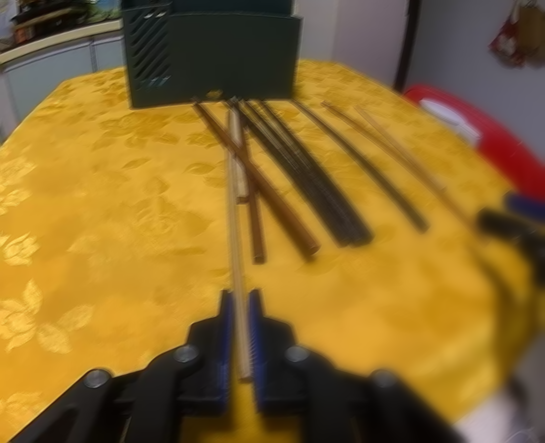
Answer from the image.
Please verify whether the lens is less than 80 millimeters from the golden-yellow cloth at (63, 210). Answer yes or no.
No.
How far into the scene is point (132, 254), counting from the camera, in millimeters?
142 millimeters.
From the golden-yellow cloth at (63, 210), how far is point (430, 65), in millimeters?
2389 millimeters.
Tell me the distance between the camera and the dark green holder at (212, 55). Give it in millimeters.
281 millimeters.
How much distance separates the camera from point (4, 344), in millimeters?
84 millimeters.
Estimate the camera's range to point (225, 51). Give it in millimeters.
282 millimeters.
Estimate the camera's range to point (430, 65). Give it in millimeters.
1699 millimeters.
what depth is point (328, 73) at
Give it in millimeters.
519 millimeters.
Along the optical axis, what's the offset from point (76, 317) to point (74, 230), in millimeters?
40 millimeters.
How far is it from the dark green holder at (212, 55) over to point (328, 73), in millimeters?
321 millimeters.
